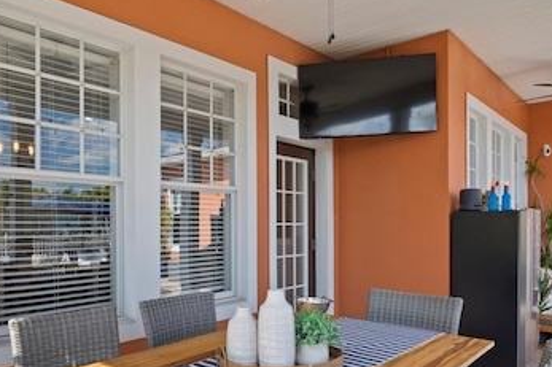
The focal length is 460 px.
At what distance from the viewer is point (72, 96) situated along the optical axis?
2.70 m

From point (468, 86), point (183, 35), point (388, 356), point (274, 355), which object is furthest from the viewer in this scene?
point (468, 86)

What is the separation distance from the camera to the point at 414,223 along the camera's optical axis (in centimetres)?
449

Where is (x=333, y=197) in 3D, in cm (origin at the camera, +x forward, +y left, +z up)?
(487, -56, -17)

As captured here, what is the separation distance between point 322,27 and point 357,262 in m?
2.26

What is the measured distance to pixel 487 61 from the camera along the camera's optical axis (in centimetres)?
543

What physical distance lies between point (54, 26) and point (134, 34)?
0.51 m

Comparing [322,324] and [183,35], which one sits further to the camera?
[183,35]

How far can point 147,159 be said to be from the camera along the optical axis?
2946 mm

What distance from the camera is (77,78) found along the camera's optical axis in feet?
8.95

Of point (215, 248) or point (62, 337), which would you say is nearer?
point (62, 337)

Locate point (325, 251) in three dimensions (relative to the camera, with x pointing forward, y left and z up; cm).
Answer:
(475, -47, -71)

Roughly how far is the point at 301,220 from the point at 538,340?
2607 mm

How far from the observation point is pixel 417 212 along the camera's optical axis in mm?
4482

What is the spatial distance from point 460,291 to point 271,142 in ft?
6.97

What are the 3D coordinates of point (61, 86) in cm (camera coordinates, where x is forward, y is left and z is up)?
(265, 129, 58)

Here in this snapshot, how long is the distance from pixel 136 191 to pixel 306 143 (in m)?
2.20

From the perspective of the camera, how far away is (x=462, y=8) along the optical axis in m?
4.06

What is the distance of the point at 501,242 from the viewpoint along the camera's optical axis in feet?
13.6

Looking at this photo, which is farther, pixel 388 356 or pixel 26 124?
pixel 26 124

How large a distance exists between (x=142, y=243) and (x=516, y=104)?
5806mm

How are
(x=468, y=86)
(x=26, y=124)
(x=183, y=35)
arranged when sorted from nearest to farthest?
(x=26, y=124) → (x=183, y=35) → (x=468, y=86)

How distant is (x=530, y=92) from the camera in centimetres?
677
